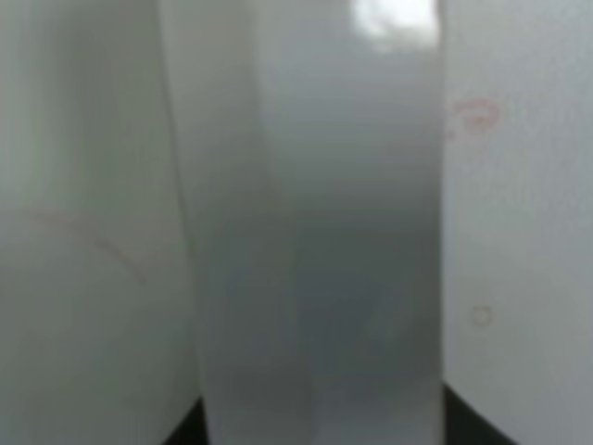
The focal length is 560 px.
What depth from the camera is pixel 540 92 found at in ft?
0.41

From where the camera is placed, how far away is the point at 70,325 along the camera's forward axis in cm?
13.3

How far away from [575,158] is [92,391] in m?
0.12

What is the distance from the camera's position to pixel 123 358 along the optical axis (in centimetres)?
13.4

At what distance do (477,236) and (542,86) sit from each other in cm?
3.5

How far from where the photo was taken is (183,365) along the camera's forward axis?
13.4 cm

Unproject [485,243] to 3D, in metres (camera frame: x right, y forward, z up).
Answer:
(0.043, 0.128, -0.005)

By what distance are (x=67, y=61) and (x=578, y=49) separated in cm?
11.1

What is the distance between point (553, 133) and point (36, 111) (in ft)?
0.37

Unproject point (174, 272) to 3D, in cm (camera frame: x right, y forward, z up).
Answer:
(-2.8, 13.1, -1.2)

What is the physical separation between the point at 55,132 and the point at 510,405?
12.2cm

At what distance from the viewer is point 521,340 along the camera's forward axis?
0.431ft

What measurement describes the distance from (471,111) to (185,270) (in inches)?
2.89

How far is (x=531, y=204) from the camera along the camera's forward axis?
12.7 centimetres

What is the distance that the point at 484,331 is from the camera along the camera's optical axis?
0.431 ft

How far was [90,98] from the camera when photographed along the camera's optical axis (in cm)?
12.5

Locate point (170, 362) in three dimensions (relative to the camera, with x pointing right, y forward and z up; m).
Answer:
(-0.030, 0.134, -0.034)

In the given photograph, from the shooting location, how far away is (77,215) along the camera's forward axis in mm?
129
